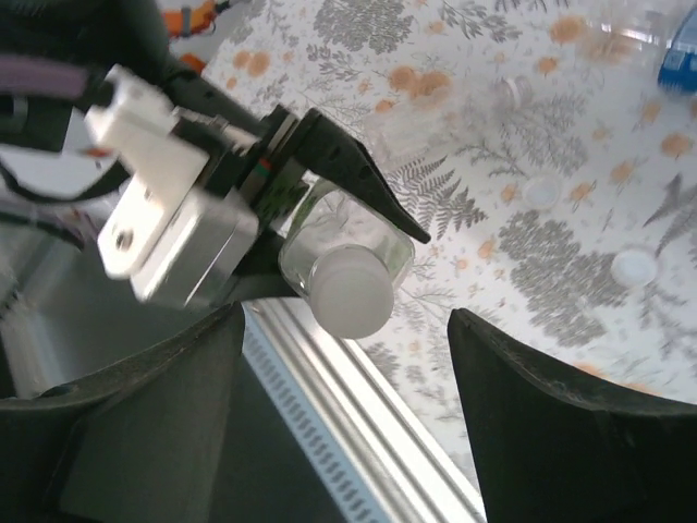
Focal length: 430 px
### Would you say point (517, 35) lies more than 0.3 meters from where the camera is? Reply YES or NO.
YES

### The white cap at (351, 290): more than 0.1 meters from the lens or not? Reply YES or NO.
YES

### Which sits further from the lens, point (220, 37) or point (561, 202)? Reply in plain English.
For point (561, 202) versus point (220, 37), the deeper object is point (220, 37).

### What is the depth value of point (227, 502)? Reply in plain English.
From the lens, point (227, 502) is about 0.517 meters away.

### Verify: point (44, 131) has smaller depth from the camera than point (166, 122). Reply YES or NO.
NO

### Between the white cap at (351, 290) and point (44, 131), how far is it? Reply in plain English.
The vector from point (44, 131) to the white cap at (351, 290) has a length of 0.182 meters.

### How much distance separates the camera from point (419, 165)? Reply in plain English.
The range from the camera to point (419, 165) is 0.468 meters.

